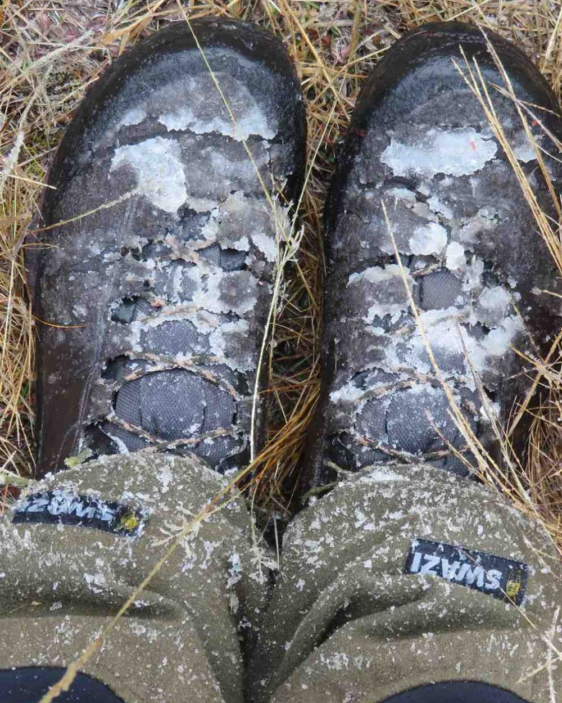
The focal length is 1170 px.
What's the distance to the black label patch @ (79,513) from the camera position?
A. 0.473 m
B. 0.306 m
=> A
